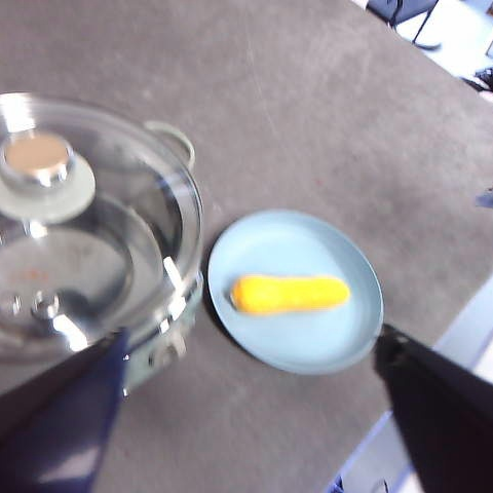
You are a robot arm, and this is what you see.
Would turning the camera right swing it toward or away from the lid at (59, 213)?
away from

Going by the picture, should the lid be shifted right or left to make it more off-centre?
left

